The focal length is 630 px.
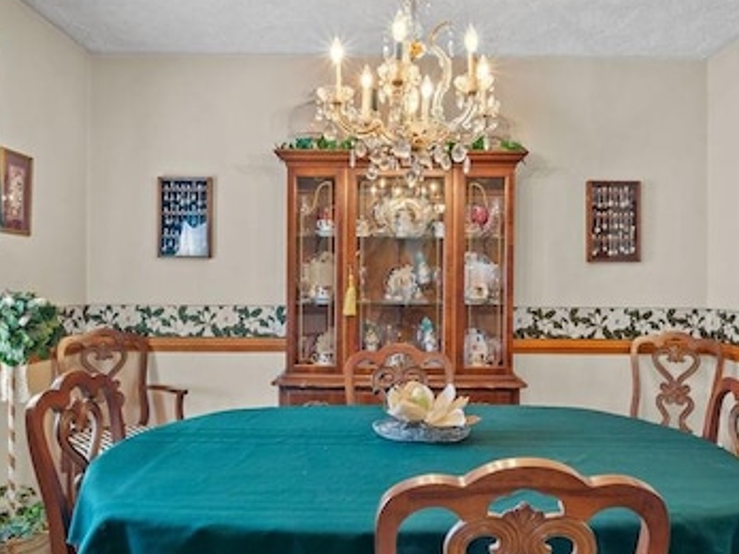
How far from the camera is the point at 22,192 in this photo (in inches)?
126

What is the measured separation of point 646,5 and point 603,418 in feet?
6.66

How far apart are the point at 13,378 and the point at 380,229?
189 cm

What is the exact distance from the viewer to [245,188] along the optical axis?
3.81 meters

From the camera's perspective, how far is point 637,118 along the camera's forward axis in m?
3.71

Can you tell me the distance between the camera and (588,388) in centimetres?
370

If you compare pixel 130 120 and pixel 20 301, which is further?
pixel 130 120

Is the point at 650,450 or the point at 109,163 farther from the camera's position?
the point at 109,163

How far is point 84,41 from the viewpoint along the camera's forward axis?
3.68m

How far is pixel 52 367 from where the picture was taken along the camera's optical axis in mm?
3412

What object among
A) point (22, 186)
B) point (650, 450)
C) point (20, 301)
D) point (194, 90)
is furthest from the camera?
point (194, 90)

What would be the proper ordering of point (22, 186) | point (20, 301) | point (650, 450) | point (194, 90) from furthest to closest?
point (194, 90), point (22, 186), point (20, 301), point (650, 450)

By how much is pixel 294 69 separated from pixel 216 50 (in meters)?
0.46

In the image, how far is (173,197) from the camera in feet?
12.5

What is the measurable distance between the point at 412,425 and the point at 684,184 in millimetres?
2650

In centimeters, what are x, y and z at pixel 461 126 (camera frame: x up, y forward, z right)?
(49, 206, 30)

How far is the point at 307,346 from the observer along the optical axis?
3561 mm

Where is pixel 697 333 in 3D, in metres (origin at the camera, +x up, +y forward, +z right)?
(-0.34, 3.66, 1.95)

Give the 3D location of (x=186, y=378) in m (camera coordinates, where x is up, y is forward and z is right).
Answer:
(-0.60, 3.80, -1.08)

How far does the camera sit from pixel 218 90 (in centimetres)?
381

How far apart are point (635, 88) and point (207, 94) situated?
2533 millimetres

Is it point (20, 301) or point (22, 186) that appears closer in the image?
point (20, 301)

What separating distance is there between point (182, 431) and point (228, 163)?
2.09 metres
